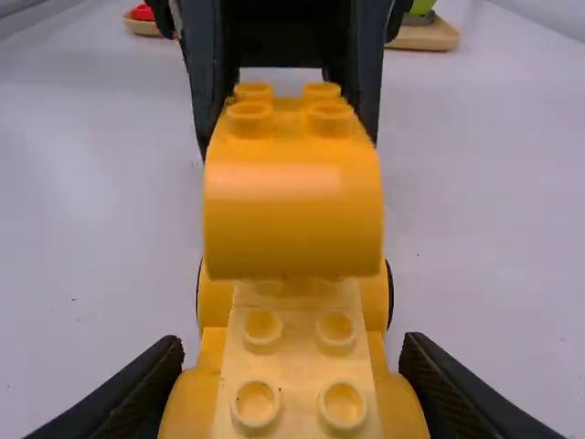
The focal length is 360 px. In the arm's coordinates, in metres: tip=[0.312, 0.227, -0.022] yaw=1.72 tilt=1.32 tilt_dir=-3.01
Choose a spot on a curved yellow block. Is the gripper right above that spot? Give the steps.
Curved yellow block: at (292, 211)
Spot straight below the gripper: (296, 355)
Gap right in the image ~ -0.004 m
Gap up in the image ~ -0.004 m
Image right, in the arm's axes = (cos(yaw), sin(yaw)) = (cos(1.72), sin(1.72)) = (-0.149, 0.989)
Image up, in the arm's axes = (-sin(yaw), cos(yaw)) = (-0.989, -0.149)
Move = gap right * image right + gap up * image up = -0.004 * (-0.149, 0.989) + (-0.004) * (-0.989, -0.149) = (0.005, -0.003) m
New position = tip + move = (0.312, 0.227) + (0.005, -0.003) = (0.317, 0.224) m
Length of the move = sqrt(0.005**2 + (-0.003)**2) = 0.006 m
Lined up (within 0.02 m)? 0.006 < 0.02, so yes
